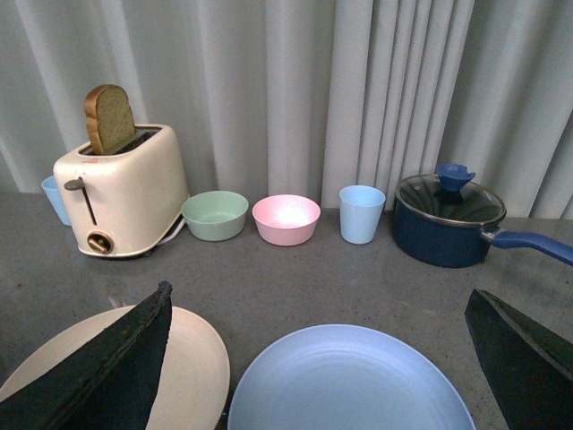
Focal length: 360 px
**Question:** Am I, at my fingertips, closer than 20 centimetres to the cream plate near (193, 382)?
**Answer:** No

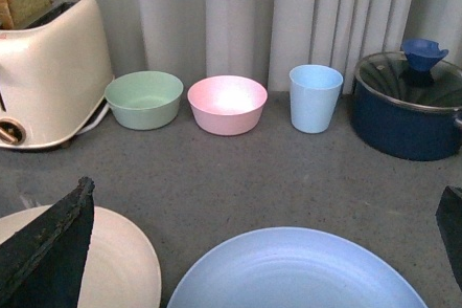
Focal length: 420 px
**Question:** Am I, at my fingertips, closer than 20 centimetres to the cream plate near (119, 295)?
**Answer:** No

